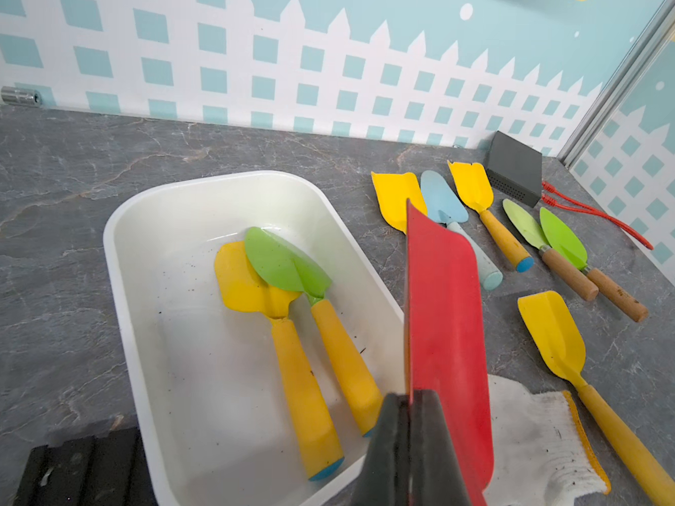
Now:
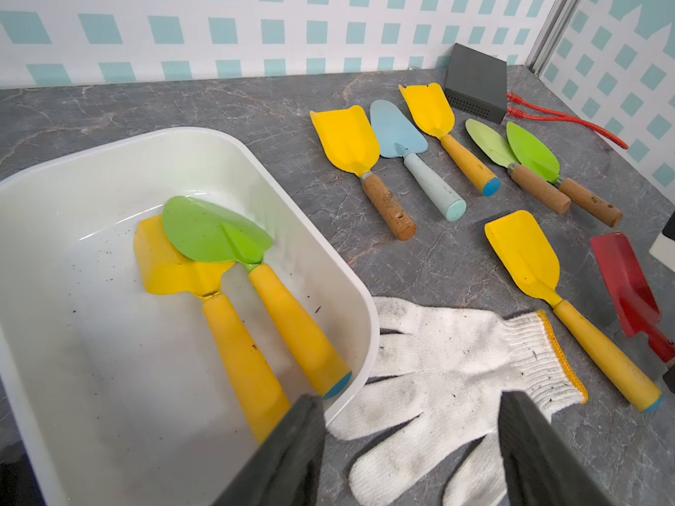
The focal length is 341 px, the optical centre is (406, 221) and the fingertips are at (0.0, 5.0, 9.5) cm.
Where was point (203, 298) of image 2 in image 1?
[273, 320]
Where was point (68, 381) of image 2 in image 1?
[154, 374]
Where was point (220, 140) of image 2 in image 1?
[304, 186]
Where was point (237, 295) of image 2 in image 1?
[300, 323]
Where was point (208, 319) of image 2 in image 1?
[274, 340]
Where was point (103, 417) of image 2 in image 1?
[174, 413]
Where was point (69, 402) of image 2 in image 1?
[157, 392]
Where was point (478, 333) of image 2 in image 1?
[506, 402]
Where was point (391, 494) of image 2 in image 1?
out of view
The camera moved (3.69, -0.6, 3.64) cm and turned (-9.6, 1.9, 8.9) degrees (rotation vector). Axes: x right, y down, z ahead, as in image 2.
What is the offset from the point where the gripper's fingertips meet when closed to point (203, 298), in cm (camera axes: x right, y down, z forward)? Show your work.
Match in image 1: (273, 320)
Lens distortion: small
With the camera's turn undone = (273, 320) rotated by (9.6, -1.9, -8.9) degrees = (277, 281)
Shift in x = 277 - 203 = 74 px
Pixels from centre = 277 - 406 = -129 px
Depth = (focal length * move right - pixels from centre * move ahead) / shift = (341 * 3.69 - (-129) * 3.64) / 74 = (1258.29 - (-469.56)) / 74 = 1727.85 / 74 = 23.3 cm
Right of the camera ≈ -13.9 cm
Down from the camera ≈ 5.0 cm
Offset = (right, down, depth) - fingertips = (-13.9, 5.0, 23.3) - (0.0, 5.0, 9.5) = (-13.9, 0.0, 13.8) cm
If I closed now, would that point be between the fingertips? no
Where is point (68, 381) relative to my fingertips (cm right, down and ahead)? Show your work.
Match in image 1: (154, 374)
Lens distortion: small
With the camera's turn undone = (154, 374) rotated by (9.6, -1.9, -8.9) degrees = (175, 348)
Shift in x = 175 - 68 = 107 px
Pixels from centre = 175 - 406 = -231 px
Depth = (focal length * move right - pixels from centre * move ahead) / shift = (341 * 3.69 - (-231) * 3.64) / 107 = (1258.29 - (-840.84)) / 107 = 2099.13 / 107 = 19.6 cm
Right of the camera ≈ -19.5 cm
Down from the camera ≈ 8.7 cm
Offset = (right, down, depth) - fingertips = (-19.5, 8.7, 19.6) - (0.0, 5.0, 9.5) = (-19.5, 3.7, 10.1) cm
If I closed now, would that point be between the fingertips? no
